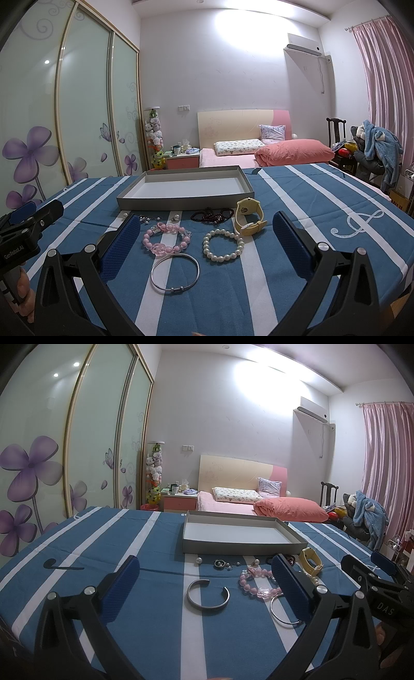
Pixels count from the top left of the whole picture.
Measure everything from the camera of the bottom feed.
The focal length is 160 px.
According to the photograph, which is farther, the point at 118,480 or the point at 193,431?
the point at 193,431

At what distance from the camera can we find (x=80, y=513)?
0.46 metres

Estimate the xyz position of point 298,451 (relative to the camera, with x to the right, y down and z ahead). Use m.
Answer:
(1.637, -1.103, 2.348)

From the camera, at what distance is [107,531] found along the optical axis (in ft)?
1.25

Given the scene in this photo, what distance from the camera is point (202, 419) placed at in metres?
2.09

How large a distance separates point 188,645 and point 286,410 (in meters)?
3.13

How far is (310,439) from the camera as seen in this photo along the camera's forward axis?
2299mm

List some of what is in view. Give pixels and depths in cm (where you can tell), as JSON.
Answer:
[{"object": "bed", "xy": [233, 501], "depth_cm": 199.1}, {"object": "thin silver bangle", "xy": [280, 615]}, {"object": "pink bead bracelet", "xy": [254, 583]}, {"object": "yellow watch", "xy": [311, 557], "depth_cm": 32.9}, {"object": "shallow grey tray", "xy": [241, 546], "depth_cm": 33.8}, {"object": "silver cuff", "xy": [208, 596], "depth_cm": 22.7}]

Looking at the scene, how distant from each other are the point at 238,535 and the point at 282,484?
2.34 metres

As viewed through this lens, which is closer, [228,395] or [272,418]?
[228,395]

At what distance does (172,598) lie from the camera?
8.41 inches

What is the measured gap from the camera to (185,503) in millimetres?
2104

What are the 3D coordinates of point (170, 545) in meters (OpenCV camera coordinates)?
(-0.085, 0.078, 0.366)

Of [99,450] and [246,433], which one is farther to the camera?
[246,433]

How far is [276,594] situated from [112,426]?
1671 mm

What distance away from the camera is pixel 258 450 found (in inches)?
90.67

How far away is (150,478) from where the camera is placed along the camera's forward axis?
211.4 cm

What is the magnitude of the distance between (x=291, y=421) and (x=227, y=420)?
1.22 meters
